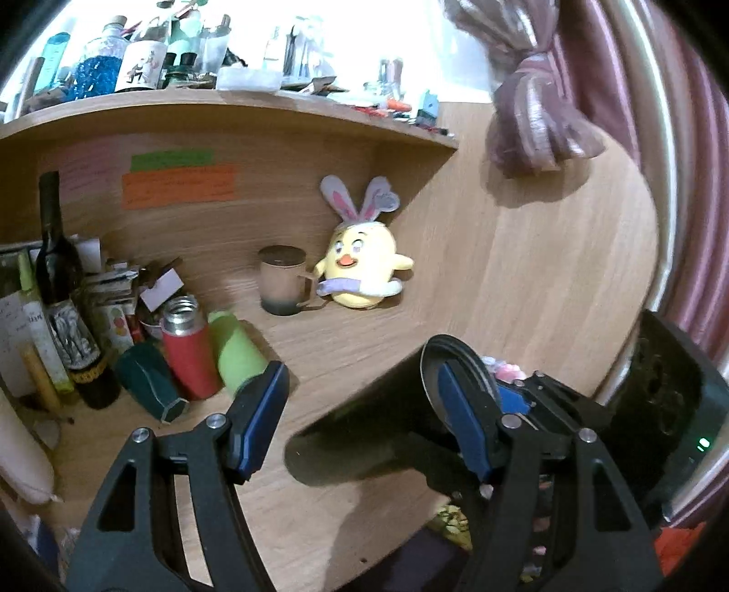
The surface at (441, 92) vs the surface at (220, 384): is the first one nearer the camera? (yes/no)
no
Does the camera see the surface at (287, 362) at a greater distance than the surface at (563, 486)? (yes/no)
yes
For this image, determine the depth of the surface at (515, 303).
0.424 m
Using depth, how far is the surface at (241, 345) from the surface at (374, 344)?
0.235 m
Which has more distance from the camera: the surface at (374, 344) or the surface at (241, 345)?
the surface at (374, 344)
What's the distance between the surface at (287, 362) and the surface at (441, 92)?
0.617 m
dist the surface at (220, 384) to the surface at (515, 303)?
0.471 m
